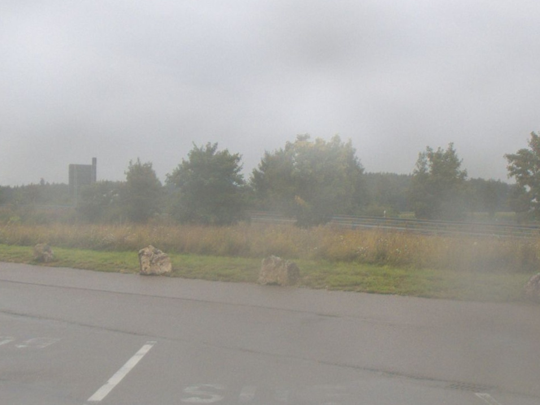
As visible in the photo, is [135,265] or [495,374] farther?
[135,265]

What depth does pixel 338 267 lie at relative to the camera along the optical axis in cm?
2121

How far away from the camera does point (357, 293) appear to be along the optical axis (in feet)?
58.0

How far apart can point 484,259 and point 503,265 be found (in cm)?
42

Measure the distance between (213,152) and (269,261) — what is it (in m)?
58.3

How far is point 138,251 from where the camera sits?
91.5 feet

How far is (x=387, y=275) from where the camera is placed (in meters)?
19.3

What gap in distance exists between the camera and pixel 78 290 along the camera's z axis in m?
19.4

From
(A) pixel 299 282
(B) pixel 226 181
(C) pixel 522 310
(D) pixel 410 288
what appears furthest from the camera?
(B) pixel 226 181

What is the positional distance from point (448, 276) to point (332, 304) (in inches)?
154

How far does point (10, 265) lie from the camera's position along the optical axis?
27.0 meters

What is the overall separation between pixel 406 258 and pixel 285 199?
117 feet

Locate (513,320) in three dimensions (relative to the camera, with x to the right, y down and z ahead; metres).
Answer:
(3.58, 1.65, 13.38)

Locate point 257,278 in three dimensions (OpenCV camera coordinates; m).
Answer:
(-0.29, 1.63, 20.62)

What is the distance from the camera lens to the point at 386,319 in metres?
13.7

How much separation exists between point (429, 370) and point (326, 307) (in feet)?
19.0

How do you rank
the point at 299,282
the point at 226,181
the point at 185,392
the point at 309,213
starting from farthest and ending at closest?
the point at 226,181, the point at 309,213, the point at 299,282, the point at 185,392

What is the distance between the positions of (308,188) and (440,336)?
4376 cm

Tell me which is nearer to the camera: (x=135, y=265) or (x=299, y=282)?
(x=299, y=282)

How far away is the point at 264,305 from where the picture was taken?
52.1ft

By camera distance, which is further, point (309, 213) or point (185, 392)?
point (309, 213)

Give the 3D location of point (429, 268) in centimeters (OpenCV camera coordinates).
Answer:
(352, 138, 2012)

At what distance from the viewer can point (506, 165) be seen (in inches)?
2560
